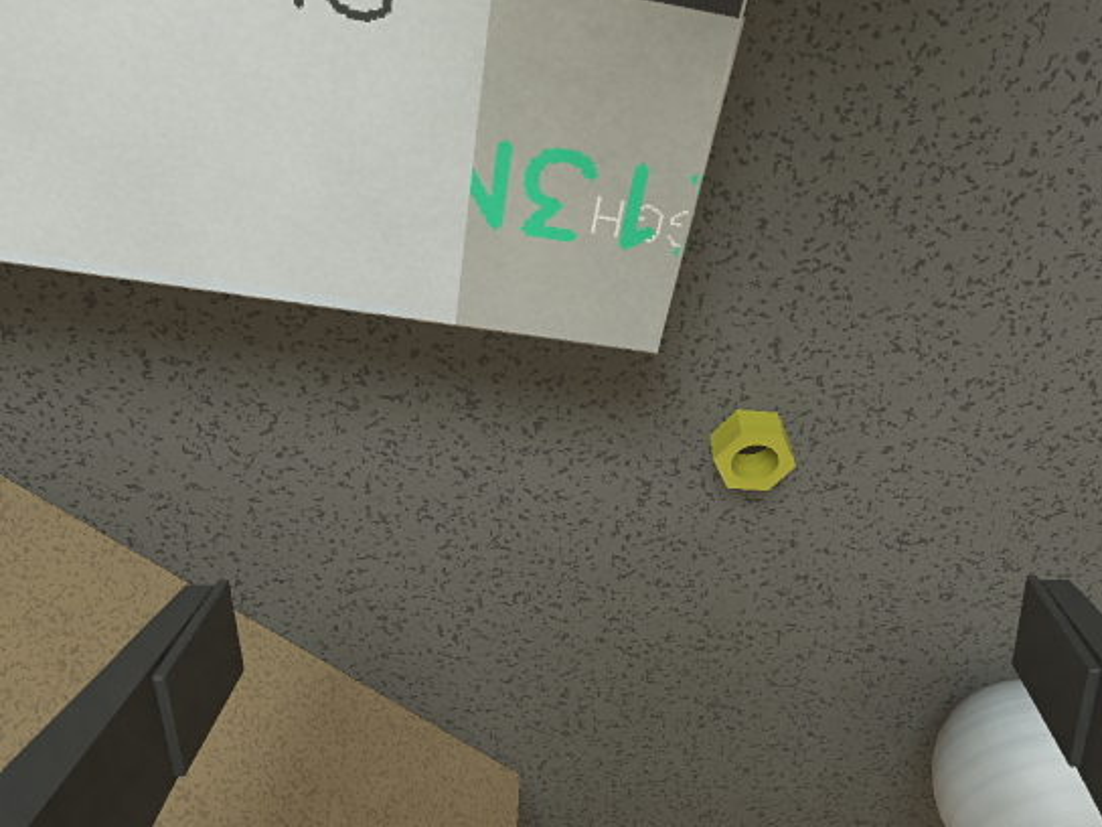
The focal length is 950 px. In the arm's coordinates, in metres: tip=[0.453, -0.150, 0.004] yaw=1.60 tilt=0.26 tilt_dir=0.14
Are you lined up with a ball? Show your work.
Ball: at (1005, 767)
Going straight down, the gripper lands at: (621, 372)
Gap right in the picture ~ 0.076 m
Gap up in the picture ~ -0.081 m
Picture right, in the arm's axes = (cos(yaw), sin(yaw)) = (cos(1.60), sin(1.60)) = (-0.029, 1.000)
Picture up, in the arm's axes = (-sin(yaw), cos(yaw)) = (-1.000, -0.029)
Move = gap right * picture right + gap up * picture up = 0.076 * (-0.029, 1.000) + (-0.081) * (-1.000, -0.029) = (0.079, 0.078) m
Goal = tip + move = (0.453, -0.150) + (0.079, 0.078) = (0.532, -0.072) m
Length of the move = sqrt(0.079**2 + 0.078**2) = 0.111 m
Lined up (within 0.02 m)? 0.111 >= 0.02, so no
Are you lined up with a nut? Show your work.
Nut: at (758, 463)
Going straight down, the gripper lands at: (621, 372)
Gap right in the picture ~ 0.024 m
Gap up in the picture ~ -0.020 m
Picture right, in the arm's axes = (cos(yaw), sin(yaw)) = (cos(1.60), sin(1.60)) = (-0.029, 1.000)
Picture up, in the arm's axes = (-sin(yaw), cos(yaw)) = (-1.000, -0.029)
Move = gap right * picture right + gap up * picture up = 0.024 * (-0.029, 1.000) + (-0.020) * (-1.000, -0.029) = (0.019, 0.025) m
Goal = tip + move = (0.453, -0.150) + (0.019, 0.025) = (0.472, -0.125) m
Length of the move = sqrt(0.019**2 + 0.025**2) = 0.031 m
Lined up (within 0.02 m)? 0.031 >= 0.02, so no
